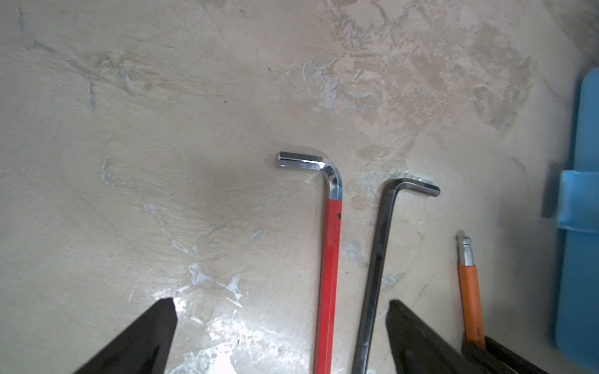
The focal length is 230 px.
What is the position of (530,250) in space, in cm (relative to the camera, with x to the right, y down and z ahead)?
(20.5, 5.3, 22.3)

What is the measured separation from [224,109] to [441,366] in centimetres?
16.6

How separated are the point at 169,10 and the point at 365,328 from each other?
0.857 feet

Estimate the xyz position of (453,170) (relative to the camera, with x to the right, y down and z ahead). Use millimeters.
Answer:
(131, -13, 207)

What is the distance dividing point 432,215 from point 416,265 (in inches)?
1.60

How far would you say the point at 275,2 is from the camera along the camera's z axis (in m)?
0.174

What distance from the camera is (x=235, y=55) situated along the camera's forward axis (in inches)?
6.46

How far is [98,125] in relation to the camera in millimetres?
139

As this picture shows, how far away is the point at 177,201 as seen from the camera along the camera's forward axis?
15.0 cm

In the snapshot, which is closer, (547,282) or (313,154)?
(313,154)

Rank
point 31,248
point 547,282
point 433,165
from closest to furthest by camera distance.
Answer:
point 31,248 → point 433,165 → point 547,282

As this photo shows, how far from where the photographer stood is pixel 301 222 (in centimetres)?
17.1

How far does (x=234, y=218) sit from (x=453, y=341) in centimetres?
20.2

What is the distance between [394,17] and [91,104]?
0.795ft

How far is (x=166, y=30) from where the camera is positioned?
153mm

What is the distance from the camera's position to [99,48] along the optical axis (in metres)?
0.141

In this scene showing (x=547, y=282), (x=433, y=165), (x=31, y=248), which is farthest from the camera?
(x=547, y=282)

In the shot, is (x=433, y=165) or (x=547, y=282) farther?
(x=547, y=282)

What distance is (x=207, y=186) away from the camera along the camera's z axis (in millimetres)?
155

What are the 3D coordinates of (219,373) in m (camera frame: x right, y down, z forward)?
(-0.056, 0.120, 0.152)

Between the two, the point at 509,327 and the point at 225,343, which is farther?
the point at 509,327

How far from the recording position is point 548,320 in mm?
224

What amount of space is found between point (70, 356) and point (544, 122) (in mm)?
417
